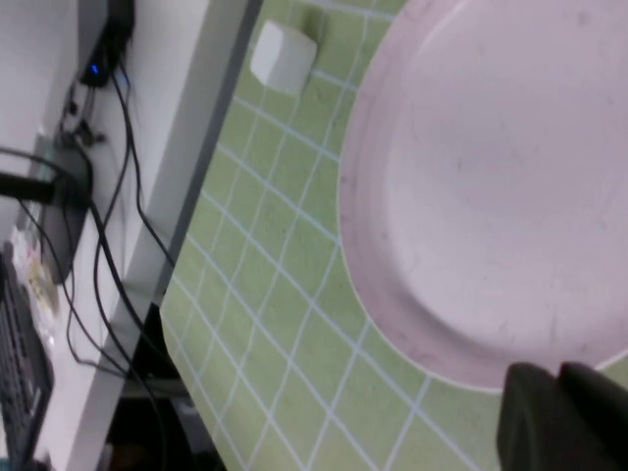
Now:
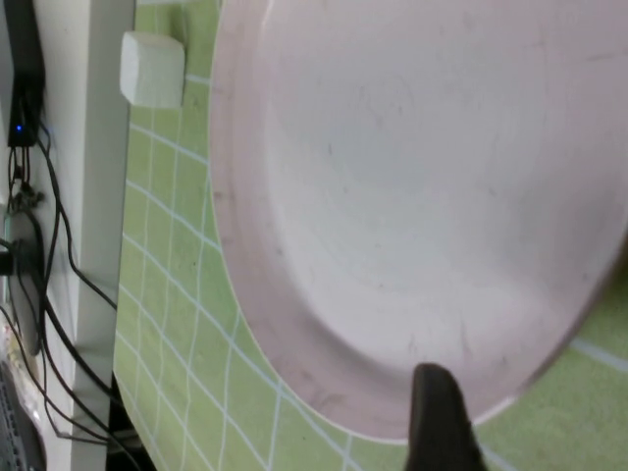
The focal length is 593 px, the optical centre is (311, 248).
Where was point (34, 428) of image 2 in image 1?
[43, 352]
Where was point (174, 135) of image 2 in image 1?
[285, 118]
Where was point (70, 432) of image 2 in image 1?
[95, 360]
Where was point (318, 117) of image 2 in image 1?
[453, 136]
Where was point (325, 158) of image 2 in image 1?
[452, 169]
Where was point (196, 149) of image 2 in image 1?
[310, 135]
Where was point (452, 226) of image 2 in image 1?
[565, 243]
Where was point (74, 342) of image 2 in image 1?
[122, 279]
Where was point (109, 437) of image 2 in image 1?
[130, 371]
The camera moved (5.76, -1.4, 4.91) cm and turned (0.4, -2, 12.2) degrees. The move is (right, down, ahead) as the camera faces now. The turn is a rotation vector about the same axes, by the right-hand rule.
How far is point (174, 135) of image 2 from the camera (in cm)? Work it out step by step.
Same point in image 1: (285, 118)
Lens distortion: small
With the camera's turn undone = (285, 118) rotated by (-0.4, 2, -12.2) degrees = (279, 129)
Parallax in x = 279 − 174 = 105 px
Pixels from centre = 279 − 311 = -32 px
Depth = (focal length × move right − pixels from centre × move ahead) / parallax = (593 × 5.76 − (-32) × 4.91) / 105 = (3415.68 − (-157.12)) / 105 = 3572.8 / 105 = 34.0 cm
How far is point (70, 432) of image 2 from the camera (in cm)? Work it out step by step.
Same point in image 1: (95, 360)
Lens distortion: small
With the camera's turn undone = (95, 360) rotated by (-0.4, 2, -12.2) degrees = (146, 404)
Parallax in x = 146 − 70 = 76 px
Pixels from centre = 146 − 311 = -165 px
Depth = (focal length × move right − pixels from centre × move ahead) / parallax = (593 × 5.76 − (-165) × 4.91) / 76 = (3415.68 − (-810.15)) / 76 = 4225.83 / 76 = 55.6 cm
